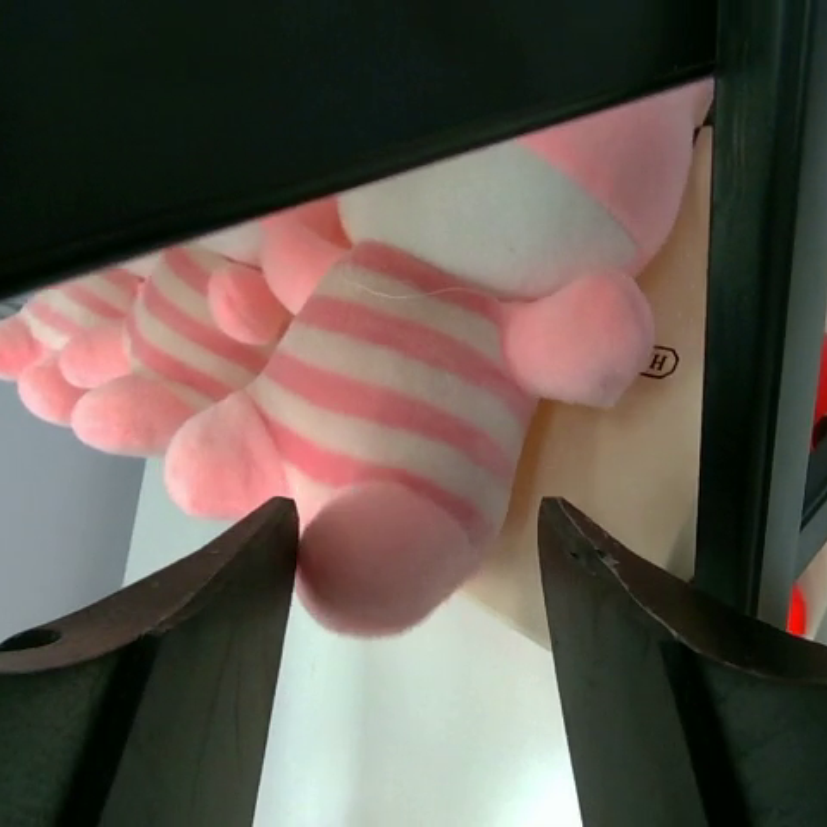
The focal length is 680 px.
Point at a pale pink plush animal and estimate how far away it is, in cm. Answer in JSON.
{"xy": [481, 297], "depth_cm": 17.2}
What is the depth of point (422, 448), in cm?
16.1
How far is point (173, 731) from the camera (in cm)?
7.7
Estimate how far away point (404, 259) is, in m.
0.18
